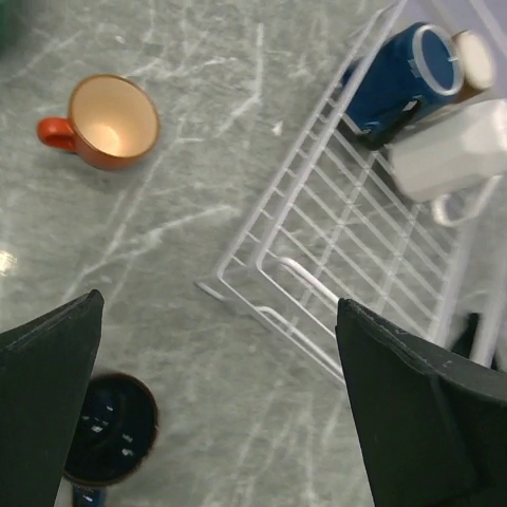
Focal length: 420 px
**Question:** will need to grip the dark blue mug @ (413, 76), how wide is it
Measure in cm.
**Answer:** Close to 7.9 cm.

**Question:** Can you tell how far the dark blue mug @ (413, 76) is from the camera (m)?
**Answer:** Roughly 0.375 m from the viewpoint.

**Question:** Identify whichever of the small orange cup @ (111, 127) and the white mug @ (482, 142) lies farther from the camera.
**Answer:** The white mug is the farther one.

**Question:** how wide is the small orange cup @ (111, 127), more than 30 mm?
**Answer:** yes

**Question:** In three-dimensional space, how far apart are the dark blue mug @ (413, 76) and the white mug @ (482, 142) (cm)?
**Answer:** roughly 9.1 cm

